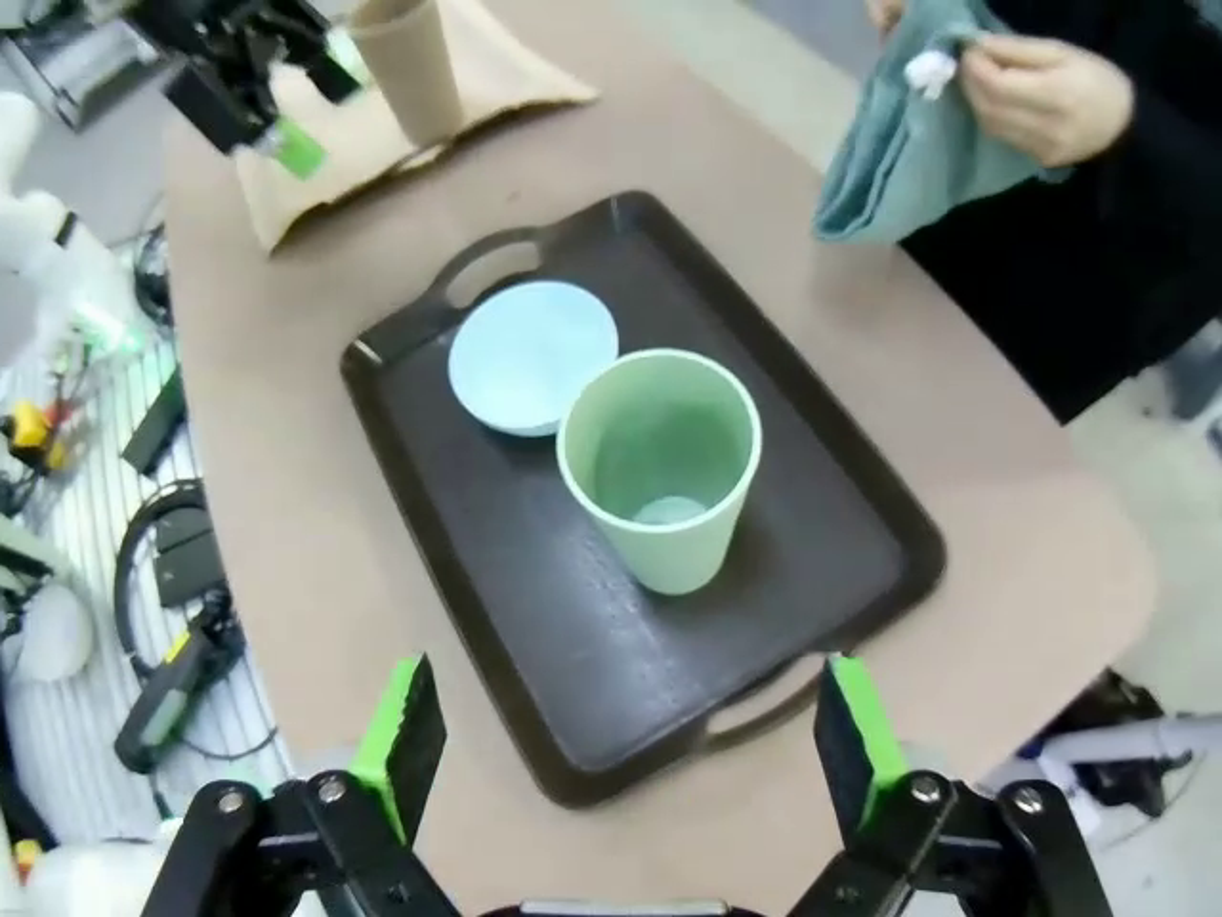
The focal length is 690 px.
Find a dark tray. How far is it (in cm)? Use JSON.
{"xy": [608, 673], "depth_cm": 41.6}
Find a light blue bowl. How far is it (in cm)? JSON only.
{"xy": [541, 339], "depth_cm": 45.3}
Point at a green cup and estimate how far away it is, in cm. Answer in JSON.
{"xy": [659, 440], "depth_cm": 38.0}
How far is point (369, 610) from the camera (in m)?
0.456
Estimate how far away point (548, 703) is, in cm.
41.3
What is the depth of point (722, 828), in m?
0.375
